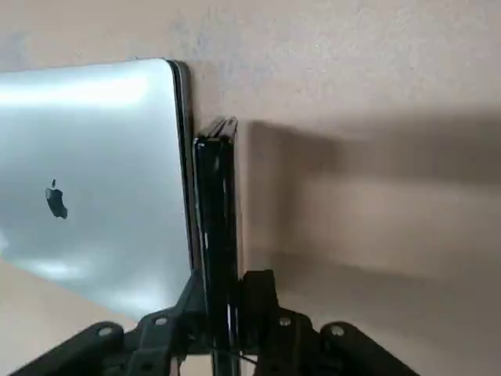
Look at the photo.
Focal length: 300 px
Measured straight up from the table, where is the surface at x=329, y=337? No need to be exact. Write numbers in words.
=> eight centimetres
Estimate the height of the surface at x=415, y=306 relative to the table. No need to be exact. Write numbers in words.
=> zero centimetres
